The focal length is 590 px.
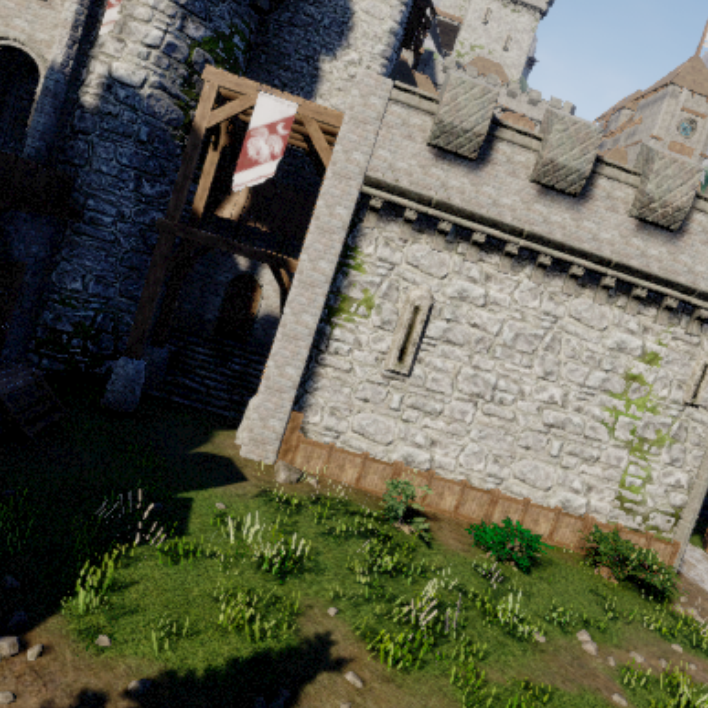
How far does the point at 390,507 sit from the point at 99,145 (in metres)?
13.3

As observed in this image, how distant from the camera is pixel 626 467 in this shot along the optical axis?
17473 millimetres

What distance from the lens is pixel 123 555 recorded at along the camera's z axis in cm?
1022

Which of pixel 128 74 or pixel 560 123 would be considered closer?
pixel 560 123

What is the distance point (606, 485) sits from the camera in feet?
57.6

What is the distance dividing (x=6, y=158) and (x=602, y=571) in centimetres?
1845

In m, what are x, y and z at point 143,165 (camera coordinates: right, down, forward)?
(-6.42, -5.81, 17.90)

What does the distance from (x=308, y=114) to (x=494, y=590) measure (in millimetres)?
13046

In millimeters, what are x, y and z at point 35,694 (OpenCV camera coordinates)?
(-3638, 3884, 7138)

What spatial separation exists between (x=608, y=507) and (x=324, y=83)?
17329 millimetres

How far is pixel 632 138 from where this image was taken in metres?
59.9

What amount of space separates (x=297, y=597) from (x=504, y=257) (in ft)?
34.0

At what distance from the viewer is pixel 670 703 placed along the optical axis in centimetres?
1087

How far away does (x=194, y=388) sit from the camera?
1990cm

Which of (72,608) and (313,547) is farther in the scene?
(313,547)

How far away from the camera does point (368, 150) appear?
15187 mm

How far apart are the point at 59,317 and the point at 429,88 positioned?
49696 mm

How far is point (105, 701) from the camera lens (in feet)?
24.2

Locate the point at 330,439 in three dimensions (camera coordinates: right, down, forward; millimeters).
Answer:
(-643, 2408, 16881)

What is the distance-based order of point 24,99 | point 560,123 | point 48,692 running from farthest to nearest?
point 24,99, point 560,123, point 48,692

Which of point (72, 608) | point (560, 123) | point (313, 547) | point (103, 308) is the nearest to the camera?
point (72, 608)

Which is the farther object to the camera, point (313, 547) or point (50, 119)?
point (50, 119)

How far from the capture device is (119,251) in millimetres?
18300
